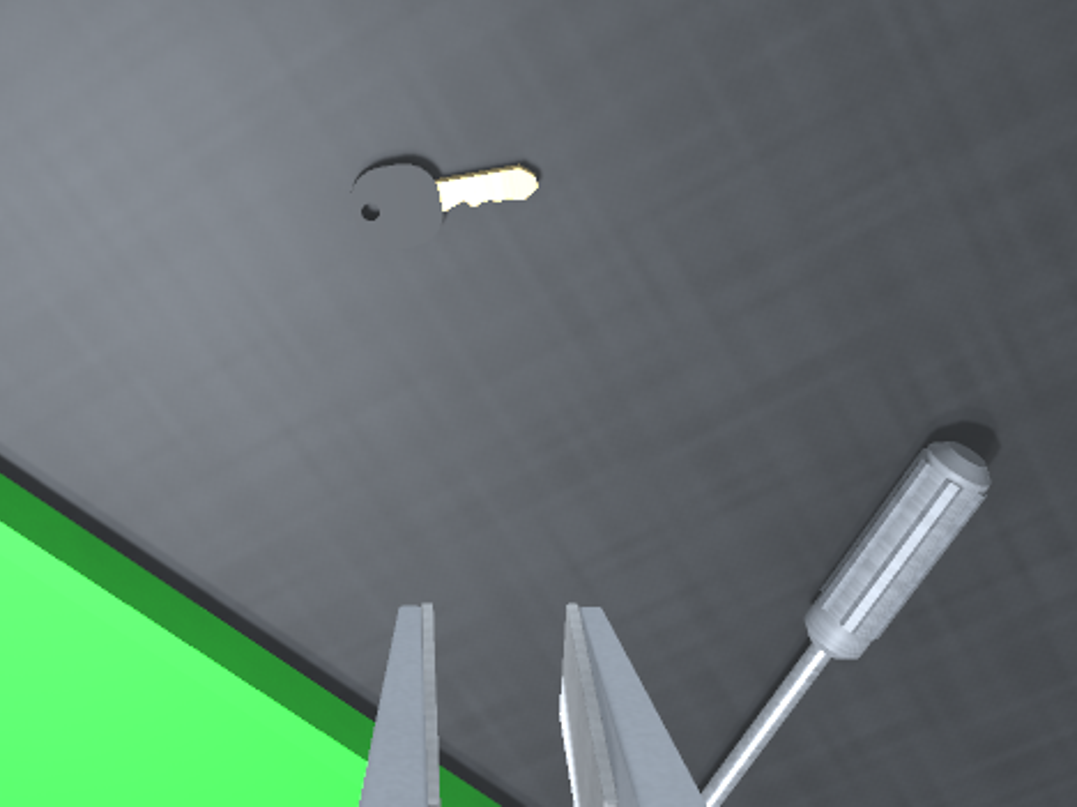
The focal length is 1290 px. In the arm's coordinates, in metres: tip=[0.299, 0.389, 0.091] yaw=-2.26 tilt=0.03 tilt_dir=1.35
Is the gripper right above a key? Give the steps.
Key: at (424, 198)
Going straight down, the gripper lands at: (468, 199)
Offset right in the picture ≈ -0.009 m
Offset up in the picture ≈ 0.000 m
Picture right, in the arm's axes = (cos(yaw), sin(yaw)) = (cos(-2.26), sin(-2.26)) = (-0.636, -0.772)
Picture up, in the arm's axes = (-sin(yaw), cos(yaw)) = (0.772, -0.636)
Move = offset right × picture right + offset up × picture up = -0.009 × (-0.636, -0.772) + 0.000 × (0.772, -0.636) = (0.006, 0.007) m
New position = tip + move = (0.299, 0.389) + (0.006, 0.007) = (0.305, 0.396) m
Distance to move = √(0.006² + 0.007²) = 0.009 m
Lined up (within 0.02 m)? 0.009 < 0.02, so yes
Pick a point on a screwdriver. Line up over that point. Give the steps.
Screwdriver: at (871, 582)
Going straight down, the gripper lands at: (468, 199)
Offset right in the picture ≈ 0.094 m
Offset up in the picture ≈ -0.087 m
Picture right, in the arm's axes = (cos(yaw), sin(yaw)) = (cos(-2.26), sin(-2.26)) = (-0.636, -0.772)
Picture up, in the arm's axes = (-sin(yaw), cos(yaw)) = (0.772, -0.636)
Move = offset right × picture right + offset up × picture up = 0.094 × (-0.636, -0.772) + (-0.087) × (0.772, -0.636) = (-0.127, -0.017) m
New position = tip + move = (0.299, 0.389) + (-0.127, -0.017) = (0.172, 0.372) m
Distance to move = √((-0.127)² + (-0.017)²) = 0.128 m
Lined up before moving (within 0.02 m)? 0.128 ≥ 0.02, so no
